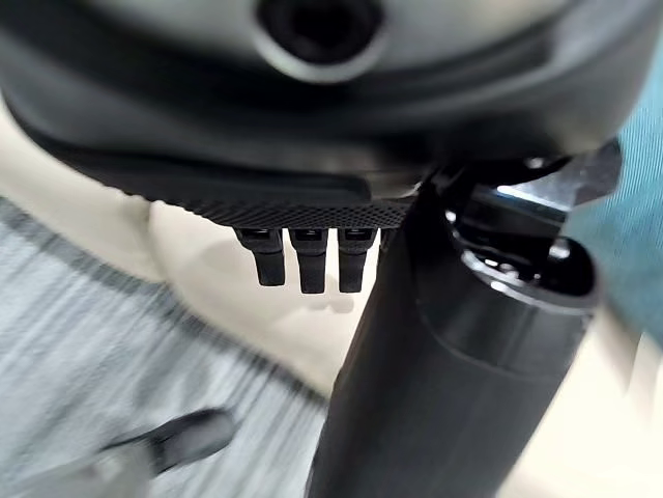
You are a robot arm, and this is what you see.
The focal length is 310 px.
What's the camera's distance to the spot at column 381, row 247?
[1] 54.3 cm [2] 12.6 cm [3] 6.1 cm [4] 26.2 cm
2
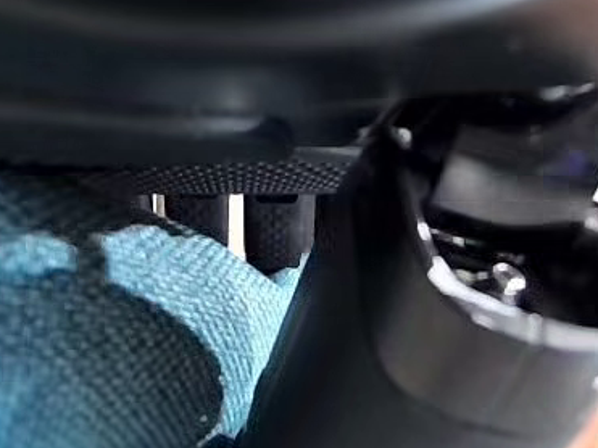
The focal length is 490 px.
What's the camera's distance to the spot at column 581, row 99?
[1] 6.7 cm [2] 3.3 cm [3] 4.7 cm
1
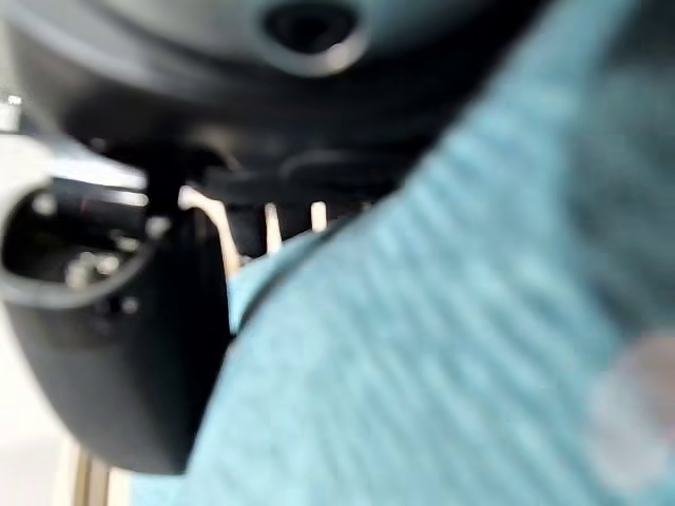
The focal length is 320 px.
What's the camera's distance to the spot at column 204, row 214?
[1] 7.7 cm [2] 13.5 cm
1
